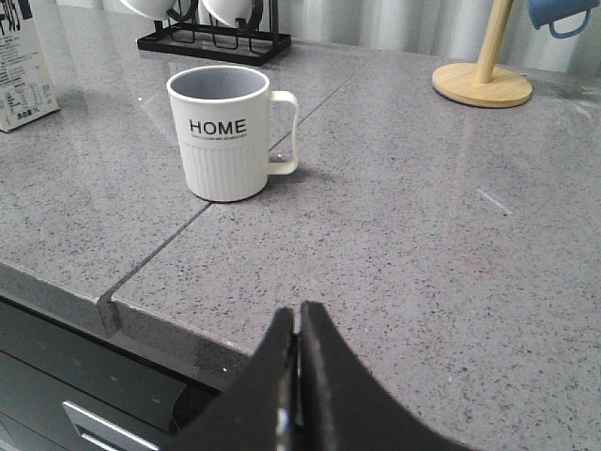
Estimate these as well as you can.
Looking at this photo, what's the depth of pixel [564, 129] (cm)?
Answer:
53 cm
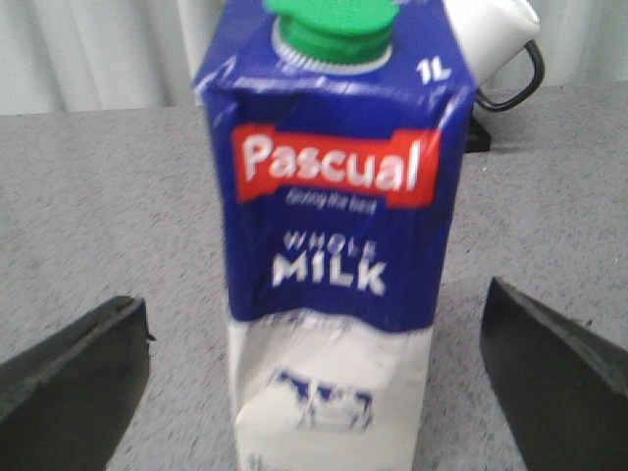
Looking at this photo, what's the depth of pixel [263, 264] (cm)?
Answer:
15 cm
